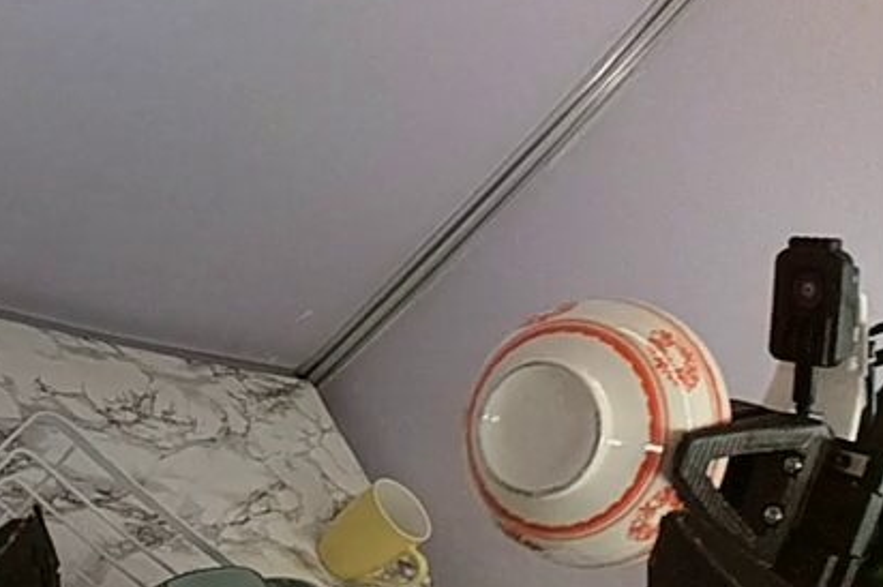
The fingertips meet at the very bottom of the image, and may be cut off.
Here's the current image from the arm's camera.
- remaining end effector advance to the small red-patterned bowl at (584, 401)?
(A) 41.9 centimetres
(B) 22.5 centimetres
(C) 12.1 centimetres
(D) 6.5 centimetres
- (C) 12.1 centimetres
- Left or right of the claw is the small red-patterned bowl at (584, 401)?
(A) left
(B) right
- (B) right
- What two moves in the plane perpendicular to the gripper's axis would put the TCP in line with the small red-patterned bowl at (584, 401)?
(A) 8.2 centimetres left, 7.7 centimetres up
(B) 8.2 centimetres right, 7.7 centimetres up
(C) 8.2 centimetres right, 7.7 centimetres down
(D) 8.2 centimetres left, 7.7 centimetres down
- (C) 8.2 centimetres right, 7.7 centimetres down
